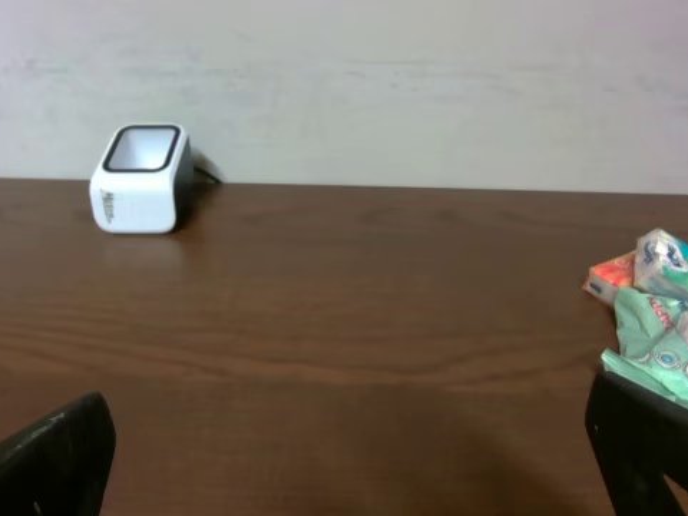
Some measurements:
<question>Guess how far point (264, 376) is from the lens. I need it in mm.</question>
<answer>321</answer>
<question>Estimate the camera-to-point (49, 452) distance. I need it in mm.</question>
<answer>74</answer>
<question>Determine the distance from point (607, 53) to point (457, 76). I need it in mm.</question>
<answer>161</answer>
